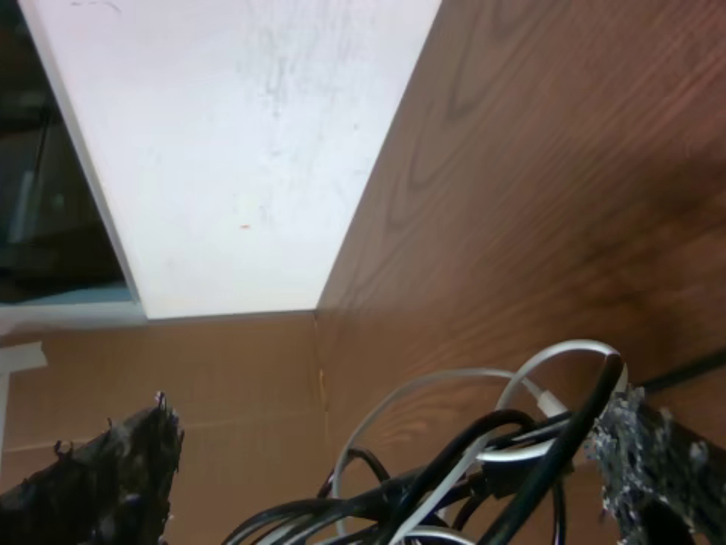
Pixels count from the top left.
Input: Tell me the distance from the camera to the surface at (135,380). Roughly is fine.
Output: 0.96 m
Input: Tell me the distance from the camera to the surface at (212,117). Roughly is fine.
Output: 0.55 m
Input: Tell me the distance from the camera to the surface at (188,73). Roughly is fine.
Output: 0.49 m
